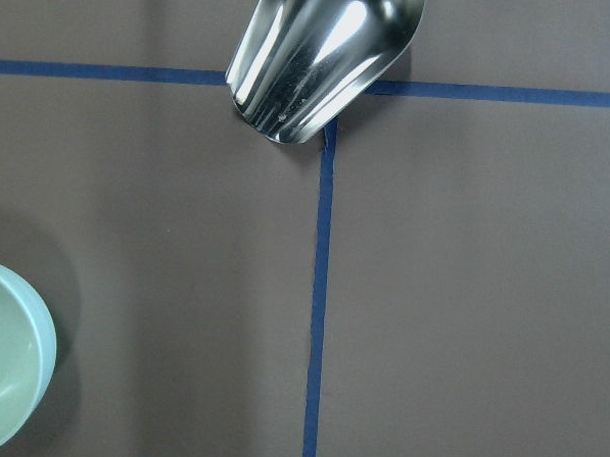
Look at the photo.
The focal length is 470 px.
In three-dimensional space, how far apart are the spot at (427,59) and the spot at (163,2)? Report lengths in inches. 7.4 in.
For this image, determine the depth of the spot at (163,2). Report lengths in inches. 13.0 in.
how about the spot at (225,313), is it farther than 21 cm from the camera Yep.
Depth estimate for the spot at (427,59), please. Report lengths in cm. 32.6 cm.
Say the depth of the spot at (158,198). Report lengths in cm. 34.3 cm.
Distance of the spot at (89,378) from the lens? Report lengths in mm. 357 mm.
